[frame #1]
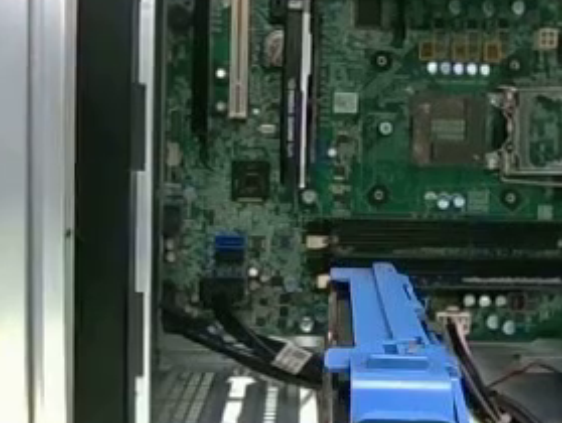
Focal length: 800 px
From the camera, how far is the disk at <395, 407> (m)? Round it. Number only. 0.13
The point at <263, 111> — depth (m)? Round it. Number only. 0.44
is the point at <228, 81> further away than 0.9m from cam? no
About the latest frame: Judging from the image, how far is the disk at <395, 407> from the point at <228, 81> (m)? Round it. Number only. 0.33
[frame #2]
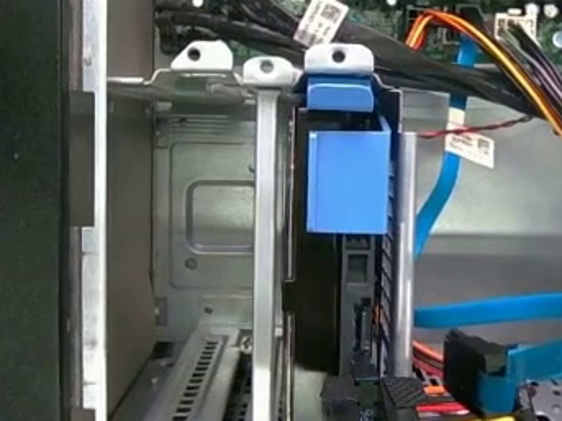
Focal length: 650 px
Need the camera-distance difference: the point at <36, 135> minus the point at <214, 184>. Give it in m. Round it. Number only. -0.17
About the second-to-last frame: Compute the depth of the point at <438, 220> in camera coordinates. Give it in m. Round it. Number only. 0.44
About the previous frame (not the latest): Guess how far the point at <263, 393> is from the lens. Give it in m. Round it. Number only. 0.41
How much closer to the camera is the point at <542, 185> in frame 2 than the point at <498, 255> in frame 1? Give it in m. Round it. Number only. 0.12
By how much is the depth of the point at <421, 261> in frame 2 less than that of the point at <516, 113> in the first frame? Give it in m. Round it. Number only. 0.11
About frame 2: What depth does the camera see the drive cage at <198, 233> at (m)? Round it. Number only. 0.32
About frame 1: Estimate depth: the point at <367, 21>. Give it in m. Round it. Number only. 0.44
